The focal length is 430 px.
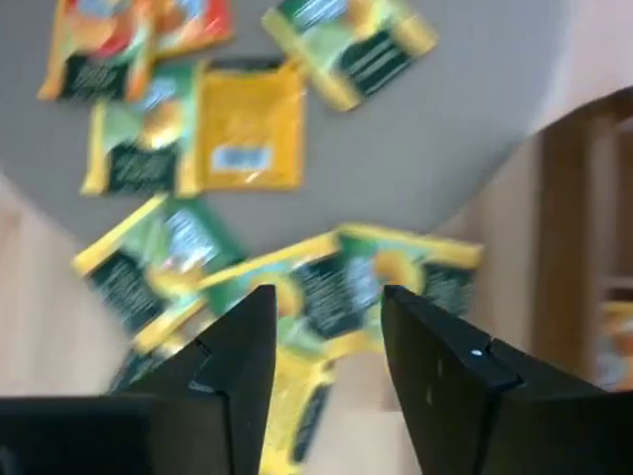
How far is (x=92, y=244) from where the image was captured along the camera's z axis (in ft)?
0.75

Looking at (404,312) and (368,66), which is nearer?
(404,312)

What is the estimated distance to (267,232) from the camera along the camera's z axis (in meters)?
0.24

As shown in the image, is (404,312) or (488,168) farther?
(488,168)

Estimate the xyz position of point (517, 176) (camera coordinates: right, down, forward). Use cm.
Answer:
(11.1, -3.4, 24.3)

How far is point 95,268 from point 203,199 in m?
0.07

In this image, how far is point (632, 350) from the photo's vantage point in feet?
0.73

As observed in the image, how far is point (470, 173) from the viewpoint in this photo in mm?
242

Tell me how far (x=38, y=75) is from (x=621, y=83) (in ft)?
1.10

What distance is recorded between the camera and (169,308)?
227 millimetres

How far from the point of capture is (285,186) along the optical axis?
23.6cm

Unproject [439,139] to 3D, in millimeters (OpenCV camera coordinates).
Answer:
(69, -55, 243)

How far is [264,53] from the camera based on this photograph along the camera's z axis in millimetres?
244

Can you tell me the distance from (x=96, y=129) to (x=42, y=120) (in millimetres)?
34

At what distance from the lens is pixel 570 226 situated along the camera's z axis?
0.20 m

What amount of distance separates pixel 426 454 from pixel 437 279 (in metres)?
0.16
